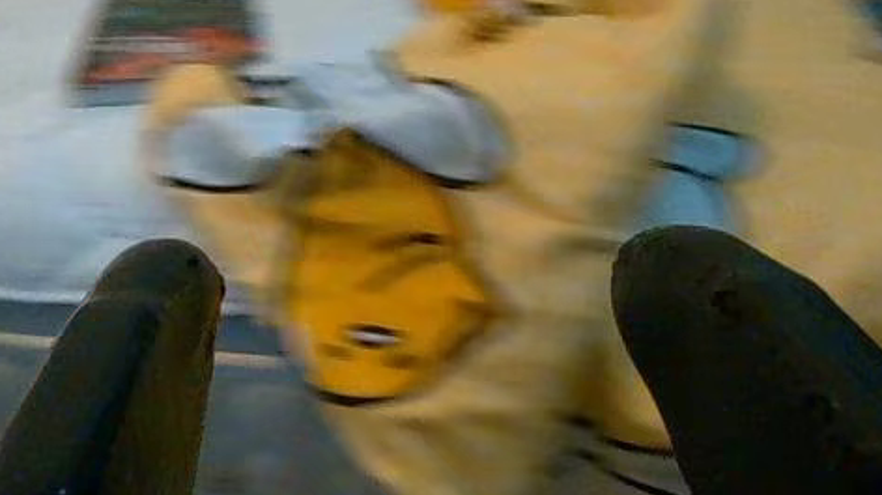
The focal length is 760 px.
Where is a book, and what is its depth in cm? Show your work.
Pixel: (142, 34)
Edge pixels: (83, 51), (260, 51)
Size in the image = 260 - 83 = 177 px
Physical size ≈ 14.0 cm
Distance from the camera = focal length * physical size / size in the image = 760 * 14.0 / 177 = 60.1 cm
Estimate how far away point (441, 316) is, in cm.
37.7
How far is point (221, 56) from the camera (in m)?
0.583
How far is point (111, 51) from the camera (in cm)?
59.0
